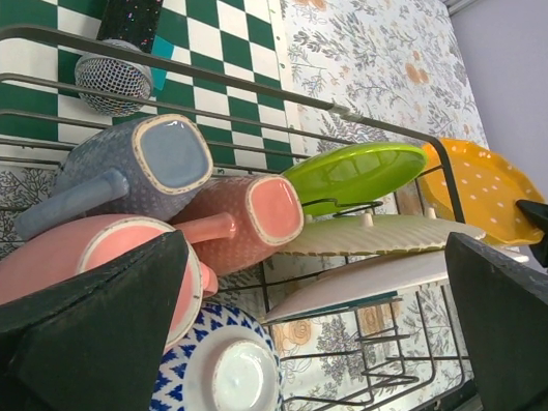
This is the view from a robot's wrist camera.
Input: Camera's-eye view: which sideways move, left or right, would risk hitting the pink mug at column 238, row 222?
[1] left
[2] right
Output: [1] left
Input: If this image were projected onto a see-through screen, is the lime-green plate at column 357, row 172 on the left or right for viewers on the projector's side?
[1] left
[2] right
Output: [2] right
